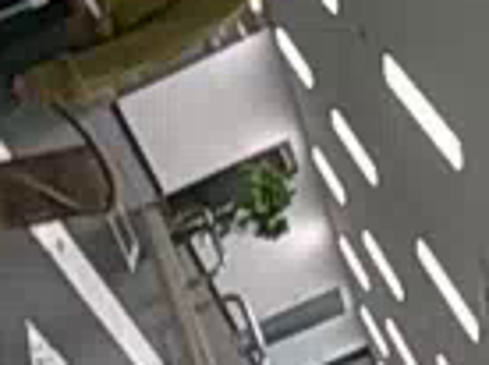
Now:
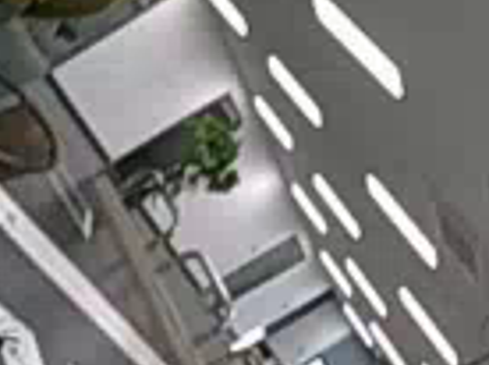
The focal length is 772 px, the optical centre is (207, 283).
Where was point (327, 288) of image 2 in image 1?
[364, 345]
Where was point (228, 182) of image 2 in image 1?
[277, 229]
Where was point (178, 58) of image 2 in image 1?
[242, 101]
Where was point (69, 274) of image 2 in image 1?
[107, 304]
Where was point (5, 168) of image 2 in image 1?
[62, 208]
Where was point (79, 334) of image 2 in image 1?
out of view
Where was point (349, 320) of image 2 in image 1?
out of view
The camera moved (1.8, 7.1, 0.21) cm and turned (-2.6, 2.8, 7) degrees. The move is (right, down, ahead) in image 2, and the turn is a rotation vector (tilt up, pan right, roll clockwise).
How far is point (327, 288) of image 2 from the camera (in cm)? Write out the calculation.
Same point in image 1: (364, 345)
Lens distortion: small
Without the rotation = (364, 345) rotated by (2.6, -2.8, -7) degrees = (329, 292)
Shift in y = 292 − 288 = 4 px, too small to triangulate
Depth by eye ≈ 825.1 cm
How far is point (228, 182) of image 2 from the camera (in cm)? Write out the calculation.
Same point in image 1: (277, 229)
Lens distortion: small
Without the rotation = (277, 229) rotated by (2.6, -2.8, -7) degrees = (230, 188)
Shift in y = 188 − 182 = 6 px, too small to triangulate
Depth by eye ≈ 807.5 cm
